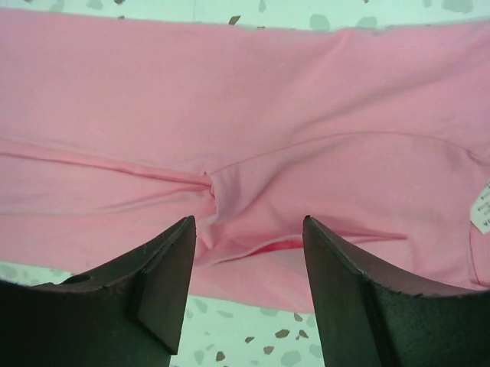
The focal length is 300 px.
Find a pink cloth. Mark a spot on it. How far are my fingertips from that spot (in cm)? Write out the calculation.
Where the fingertips would meet: at (248, 224), depth: about 14.9 cm
Pink cloth: at (140, 125), depth: about 25.1 cm
Forward = object depth - fingertip depth = 25.1 - 14.9 = 10.2 cm
Right of the fingertips: about -9.1 cm
Down from the fingertips: about -7.0 cm
Total distance = sqrt(forward^2 + right^2 + down^2) = sqrt(10.2^2 + (-9.1)^2 + (-7.0)^2) = 15.4 cm
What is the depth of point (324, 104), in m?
0.23
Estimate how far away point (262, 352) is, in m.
0.28
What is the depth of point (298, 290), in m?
0.26
